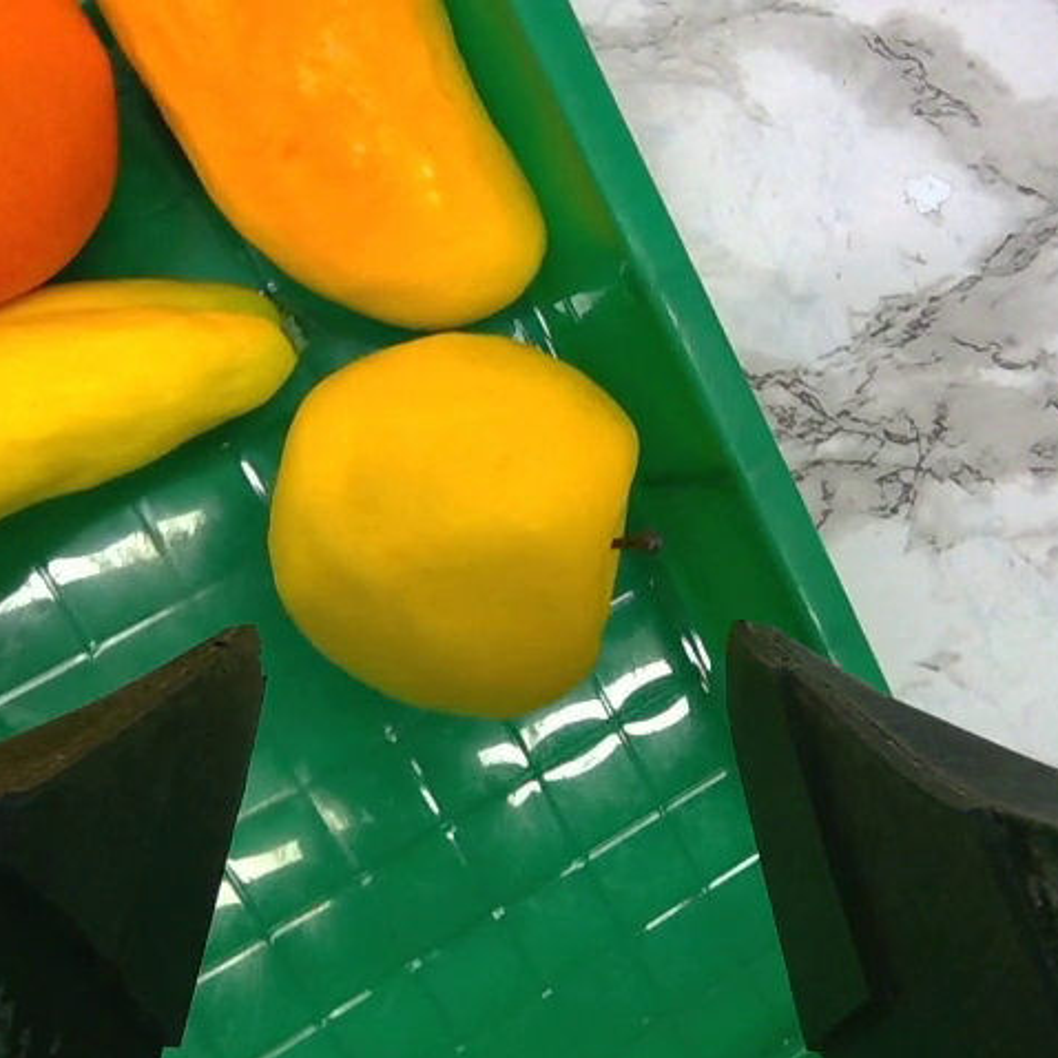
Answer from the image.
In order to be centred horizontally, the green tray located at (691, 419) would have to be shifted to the left.
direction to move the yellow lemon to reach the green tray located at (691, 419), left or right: right
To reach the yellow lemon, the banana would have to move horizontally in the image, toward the right.
